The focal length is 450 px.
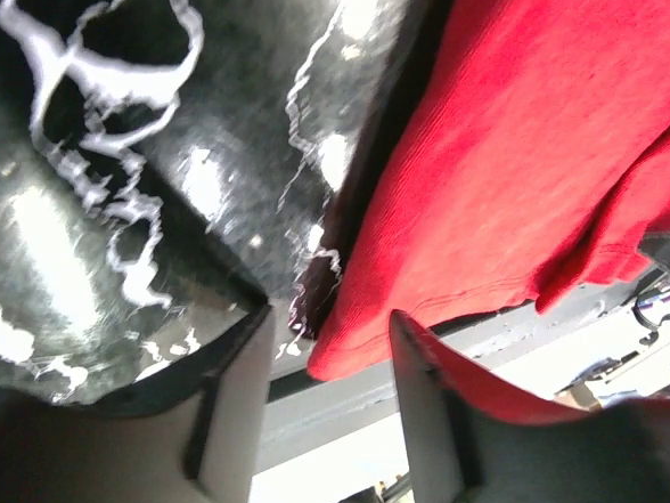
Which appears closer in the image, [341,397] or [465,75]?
[465,75]

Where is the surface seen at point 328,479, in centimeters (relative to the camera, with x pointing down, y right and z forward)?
(24.4, -0.7, 47.0)

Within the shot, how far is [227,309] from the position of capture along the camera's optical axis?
5.47 inches

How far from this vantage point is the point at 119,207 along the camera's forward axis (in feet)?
0.301

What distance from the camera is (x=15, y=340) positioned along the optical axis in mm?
108

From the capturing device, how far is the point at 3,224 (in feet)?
0.272

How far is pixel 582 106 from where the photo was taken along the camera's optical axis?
0.129 metres

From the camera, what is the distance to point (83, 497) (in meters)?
0.045

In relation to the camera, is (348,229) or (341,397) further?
(341,397)

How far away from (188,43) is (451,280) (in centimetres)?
13.8

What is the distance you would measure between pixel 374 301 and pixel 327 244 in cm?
2.7

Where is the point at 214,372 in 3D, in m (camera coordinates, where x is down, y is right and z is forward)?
(0.024, -0.024, 0.087)

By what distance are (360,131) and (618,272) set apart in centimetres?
23.7

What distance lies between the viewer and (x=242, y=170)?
0.325 ft

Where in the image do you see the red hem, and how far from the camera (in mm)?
(434,306), 193 mm

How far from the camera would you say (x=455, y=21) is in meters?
0.090

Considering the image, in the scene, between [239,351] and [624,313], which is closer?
[239,351]

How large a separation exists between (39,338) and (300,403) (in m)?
0.149
